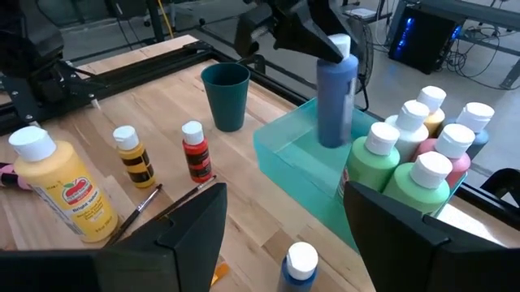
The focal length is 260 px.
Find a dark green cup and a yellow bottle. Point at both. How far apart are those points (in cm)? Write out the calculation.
Dark green cup: at (226, 76), depth ~ 48.1 cm
Yellow bottle: at (49, 165), depth ~ 24.8 cm
Offset in the image plane ~ 19.8 cm
Depth offset = 48.1 - 24.8 = 23.3 cm
Straight-line distance = sqrt(offset in the image plane**2 + depth offset**2) = sqrt(19.8**2 + 23.3**2) = 30.6 cm
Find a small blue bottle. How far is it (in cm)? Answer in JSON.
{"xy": [336, 75], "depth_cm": 30.7}
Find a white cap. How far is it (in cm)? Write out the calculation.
Position in the image: (33, 144)
Edge pixels: (21, 128), (44, 158)
Size in the image = sqrt((44 - 21)**2 + (158 - 128)**2) = 38 px
Physical size ~ 3.4 cm
Depth = focal length * physical size / size in the image = 260 * 3.4 / 38 = 23.3 cm
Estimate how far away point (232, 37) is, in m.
3.00
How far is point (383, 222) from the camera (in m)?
0.08
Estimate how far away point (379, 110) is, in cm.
204.9
